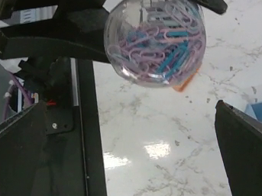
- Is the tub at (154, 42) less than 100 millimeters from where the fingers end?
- Yes
